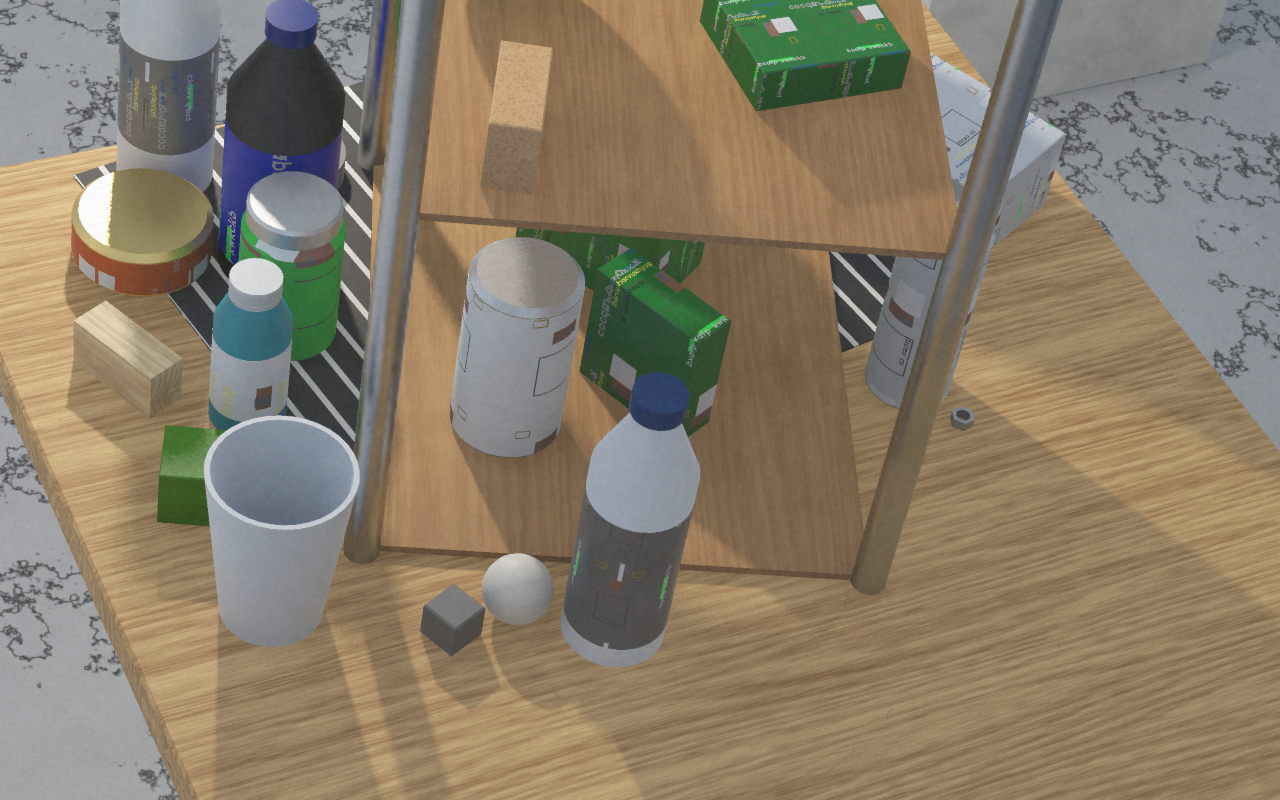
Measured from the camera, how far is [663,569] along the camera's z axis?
160.9cm

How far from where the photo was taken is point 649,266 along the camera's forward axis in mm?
1754

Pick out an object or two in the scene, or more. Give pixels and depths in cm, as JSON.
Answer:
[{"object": "nut", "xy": [962, 414], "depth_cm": 183.4}, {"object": "bottle", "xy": [632, 528], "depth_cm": 157.8}]

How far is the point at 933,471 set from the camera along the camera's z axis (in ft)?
5.906

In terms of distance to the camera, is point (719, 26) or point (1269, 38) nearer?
point (719, 26)

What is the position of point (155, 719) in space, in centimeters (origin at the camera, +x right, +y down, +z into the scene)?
(-25.9, 17.1, 159.8)

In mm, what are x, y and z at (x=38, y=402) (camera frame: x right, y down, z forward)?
(-349, 1, 1737)

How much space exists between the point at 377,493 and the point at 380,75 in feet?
1.092

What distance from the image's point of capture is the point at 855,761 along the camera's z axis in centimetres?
163.6

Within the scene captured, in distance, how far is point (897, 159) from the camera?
1.592m

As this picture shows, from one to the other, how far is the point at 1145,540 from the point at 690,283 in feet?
1.067

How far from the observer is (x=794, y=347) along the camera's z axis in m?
1.849

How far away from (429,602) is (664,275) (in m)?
0.250

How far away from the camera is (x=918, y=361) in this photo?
1.594 metres

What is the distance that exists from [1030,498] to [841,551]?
135 millimetres

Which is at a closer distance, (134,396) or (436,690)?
(436,690)

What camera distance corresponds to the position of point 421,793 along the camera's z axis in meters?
1.580

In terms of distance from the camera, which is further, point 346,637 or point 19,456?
point 19,456
